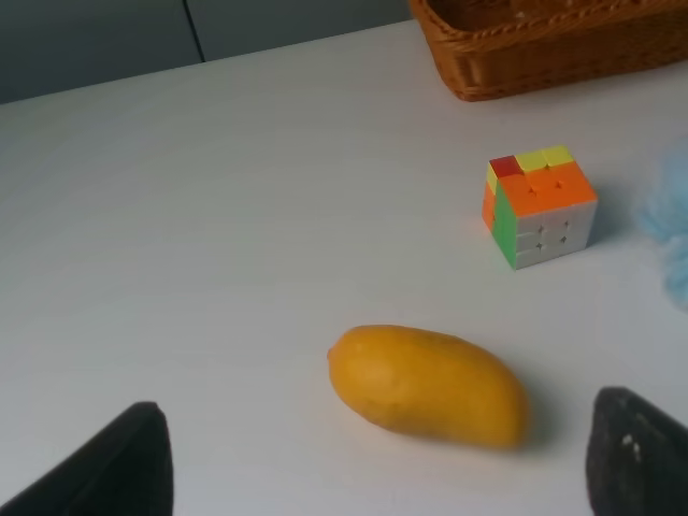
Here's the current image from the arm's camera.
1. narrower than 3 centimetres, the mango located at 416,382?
no
